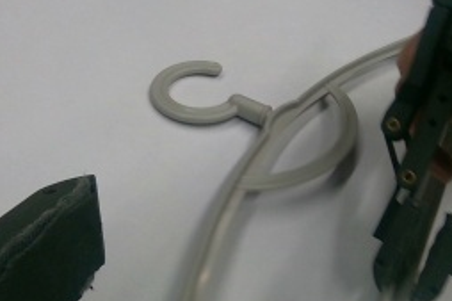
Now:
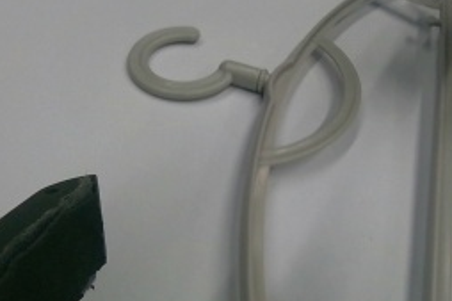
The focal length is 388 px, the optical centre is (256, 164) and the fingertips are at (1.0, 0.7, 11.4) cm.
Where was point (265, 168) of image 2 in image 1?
[241, 192]
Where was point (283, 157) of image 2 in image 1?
[260, 185]
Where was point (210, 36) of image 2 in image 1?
[231, 71]
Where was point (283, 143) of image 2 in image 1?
[268, 173]
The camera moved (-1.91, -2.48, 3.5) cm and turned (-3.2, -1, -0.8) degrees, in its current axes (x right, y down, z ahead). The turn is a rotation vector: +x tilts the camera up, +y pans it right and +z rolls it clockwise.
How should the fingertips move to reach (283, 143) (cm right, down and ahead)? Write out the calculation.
Match in image 1: (268, 173)
Lens distortion: small
Corrected for the turn = (268, 173) rotated by (3.2, 1, 0.8) degrees = (275, 152)
Parallax in y = 152 - 143 = 9 px, too small to triangulate
Depth ≈ 21.0 cm
Right of the camera = (x - centre x) × depth / focal length = (283 - 256) × 21.0 / 388 = 1.5 cm
Down from the camera = (y - centre y) × depth / focal length = (143 - 164) × 21.0 / 388 = -1.1 cm
From the fingertips = (right, down, depth) - fingertips = (1.5, -1.1, 21.0) - (1.0, 0.7, 11.4) = (0.5, -1.8, 9.6) cm
Would closing now pinch that exact spot? no
